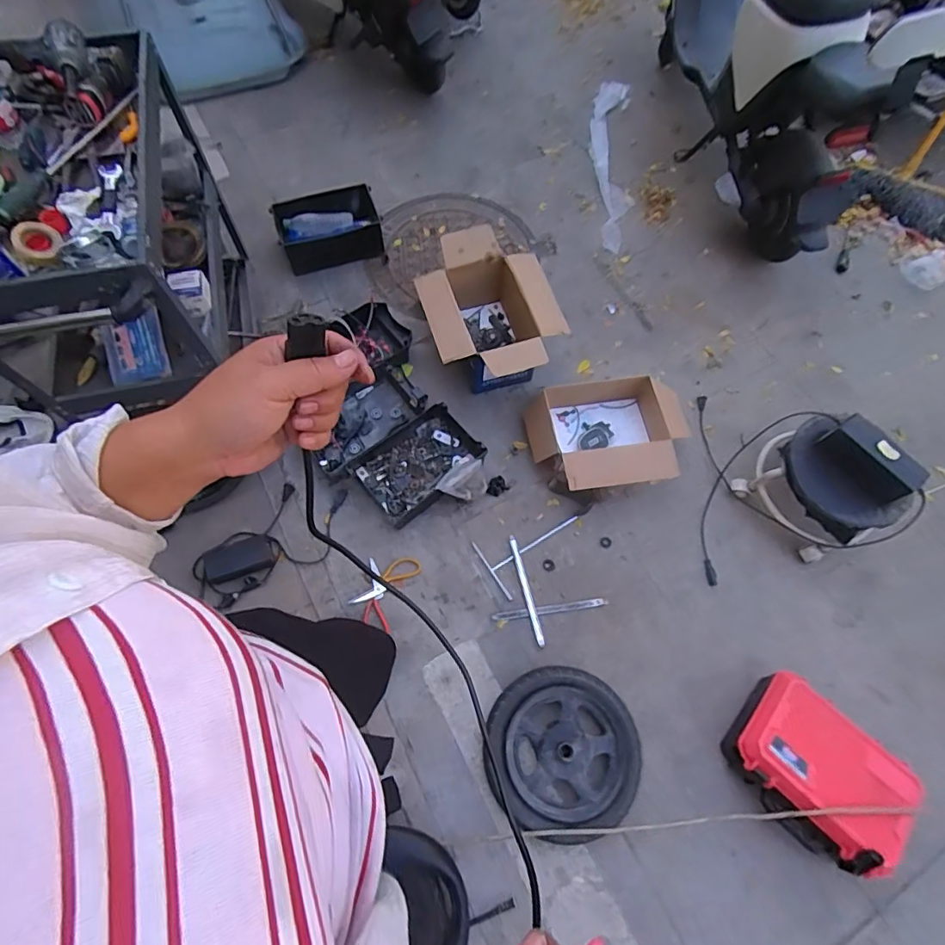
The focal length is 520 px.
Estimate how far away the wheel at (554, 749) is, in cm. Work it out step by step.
Opposite edges: (563, 666), (563, 828)
Actual size ≈ 36.7 cm
Size in the image = 828 - 666 = 162 px
Distance = focal length × actual size / size in the image = 520 × 36.7 / 162 = 117.8 cm
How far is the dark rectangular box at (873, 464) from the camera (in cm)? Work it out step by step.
Opposite edges: (840, 421), (916, 492)
Actual size ≈ 24.6 cm
Size in the image = √((916 - 840)² + (492 - 421)²) = 104 px
Distance = focal length × actual size / size in the image = 520 × 24.6 / 104 = 123.0 cm
